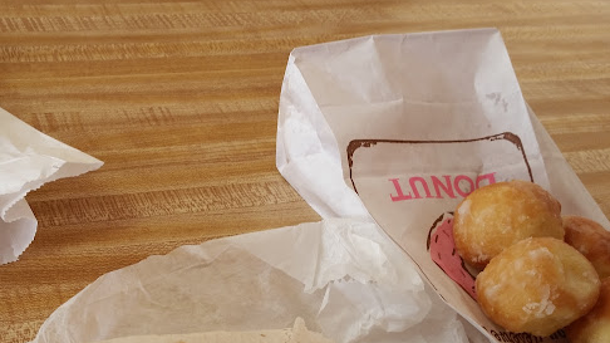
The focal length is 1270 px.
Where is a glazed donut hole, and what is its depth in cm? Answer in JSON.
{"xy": [537, 287], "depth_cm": 52.1}
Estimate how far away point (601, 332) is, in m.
0.530
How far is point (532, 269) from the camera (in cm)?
52.4
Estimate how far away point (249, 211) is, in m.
0.614
